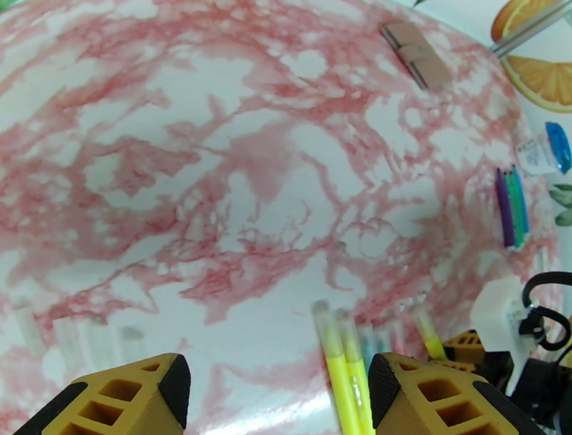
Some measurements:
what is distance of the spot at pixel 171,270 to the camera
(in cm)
20 cm

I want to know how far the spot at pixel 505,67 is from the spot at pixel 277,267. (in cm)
80 cm

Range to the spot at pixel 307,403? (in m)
0.21 m

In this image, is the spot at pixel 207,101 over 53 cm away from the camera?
no

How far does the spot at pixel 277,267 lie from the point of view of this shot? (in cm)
22 cm

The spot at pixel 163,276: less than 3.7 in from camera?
no

